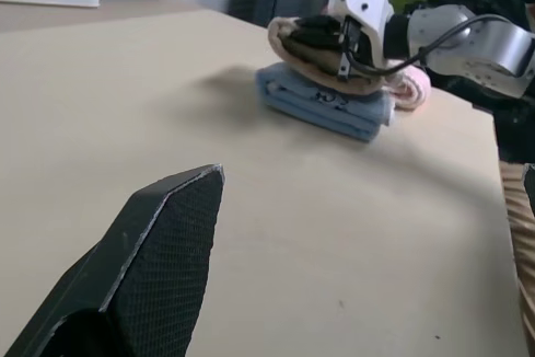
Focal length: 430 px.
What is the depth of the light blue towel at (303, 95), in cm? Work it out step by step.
Actual size ≈ 15.5 cm
Edge pixels: (256, 82), (389, 120)
Size in the image = √((389 - 256)² + (120 - 82)²) = 138 px
Distance from the camera = focal length × actual size / size in the image = 430 × 15.5 / 138 = 48.3 cm
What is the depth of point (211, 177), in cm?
9.8
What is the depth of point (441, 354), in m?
0.24
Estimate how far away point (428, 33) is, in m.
0.41
